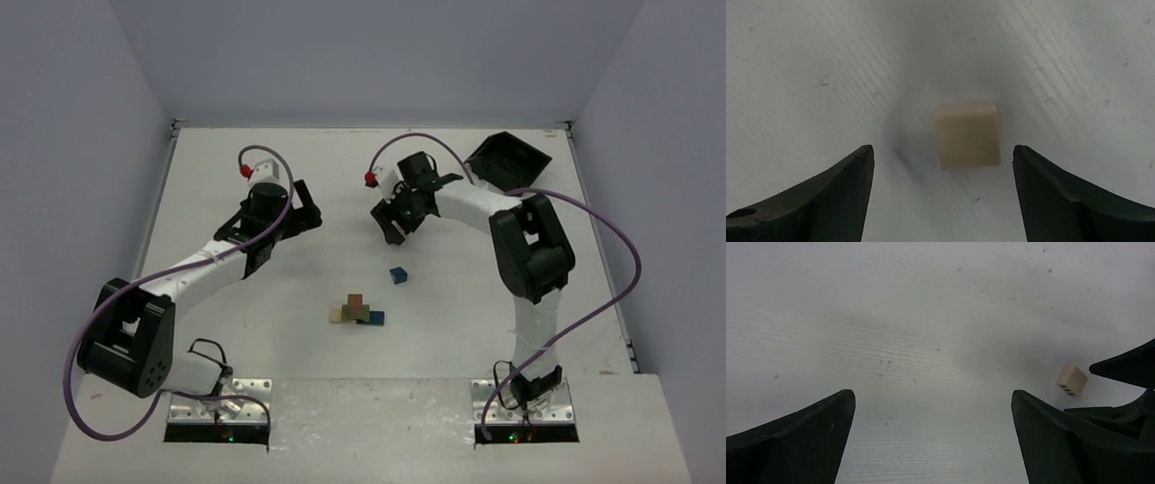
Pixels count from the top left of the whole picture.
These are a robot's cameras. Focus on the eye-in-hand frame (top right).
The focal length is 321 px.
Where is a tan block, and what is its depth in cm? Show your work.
Pixel: (967, 134)
Opposite edges: (966, 103), (970, 168)
Size in pixels = sqrt((970 - 966)^2 + (168 - 103)^2) = 65 px
Physical size: about 3.2 cm
Depth = focal length * physical size / size in pixels = 321 * 3.2 / 65 = 15.8 cm
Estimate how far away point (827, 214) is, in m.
0.089
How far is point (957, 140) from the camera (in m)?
0.156
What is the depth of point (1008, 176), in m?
0.171
